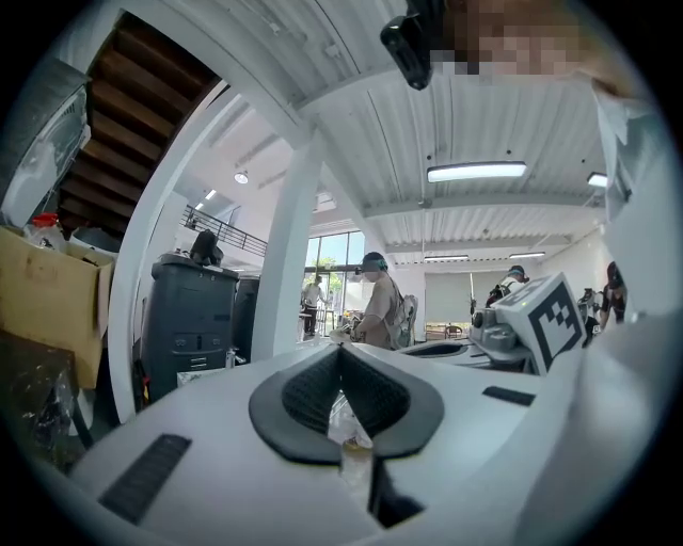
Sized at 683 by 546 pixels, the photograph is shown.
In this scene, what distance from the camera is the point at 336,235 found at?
6502 millimetres

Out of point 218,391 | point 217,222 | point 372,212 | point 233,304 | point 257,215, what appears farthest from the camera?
point 257,215

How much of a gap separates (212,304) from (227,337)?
256mm

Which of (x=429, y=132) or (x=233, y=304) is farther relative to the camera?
(x=429, y=132)

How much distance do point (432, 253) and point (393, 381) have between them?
438.4cm

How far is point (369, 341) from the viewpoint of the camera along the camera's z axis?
3.479 ft

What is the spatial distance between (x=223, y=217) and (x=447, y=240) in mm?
7124

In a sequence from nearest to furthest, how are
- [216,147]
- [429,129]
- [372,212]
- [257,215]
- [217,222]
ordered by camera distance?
[429,129] < [372,212] < [216,147] < [217,222] < [257,215]

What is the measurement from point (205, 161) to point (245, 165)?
1.34m

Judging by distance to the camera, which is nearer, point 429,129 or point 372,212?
point 429,129

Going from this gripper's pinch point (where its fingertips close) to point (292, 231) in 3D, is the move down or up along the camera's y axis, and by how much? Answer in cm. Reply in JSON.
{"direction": "up", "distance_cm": 31.0}

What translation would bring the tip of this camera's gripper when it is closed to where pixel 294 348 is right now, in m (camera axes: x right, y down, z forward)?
(-0.328, 0.502, 0.925)

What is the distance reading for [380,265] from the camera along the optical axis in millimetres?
1222

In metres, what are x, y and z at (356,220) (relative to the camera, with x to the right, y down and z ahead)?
(0.286, -0.819, 2.644)

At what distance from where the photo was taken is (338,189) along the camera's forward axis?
76.45 inches

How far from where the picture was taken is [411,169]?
175.5cm

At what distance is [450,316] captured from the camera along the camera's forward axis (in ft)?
14.09

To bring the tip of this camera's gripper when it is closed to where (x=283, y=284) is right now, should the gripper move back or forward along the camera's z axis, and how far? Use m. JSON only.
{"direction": "forward", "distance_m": 0.883}

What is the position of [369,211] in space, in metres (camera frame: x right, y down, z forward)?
(0.502, -0.964, 2.612)

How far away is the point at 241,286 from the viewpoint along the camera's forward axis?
133.8 cm

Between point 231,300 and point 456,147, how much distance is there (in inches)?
101.21

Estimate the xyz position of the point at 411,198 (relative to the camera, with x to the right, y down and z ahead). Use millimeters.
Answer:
(1122, -1099, 2301)

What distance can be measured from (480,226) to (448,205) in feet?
4.64

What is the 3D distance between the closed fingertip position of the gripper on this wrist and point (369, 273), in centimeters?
116.6

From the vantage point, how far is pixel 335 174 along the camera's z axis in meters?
1.74

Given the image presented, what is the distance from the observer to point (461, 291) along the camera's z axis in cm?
431.1

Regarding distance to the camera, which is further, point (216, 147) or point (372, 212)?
point (216, 147)
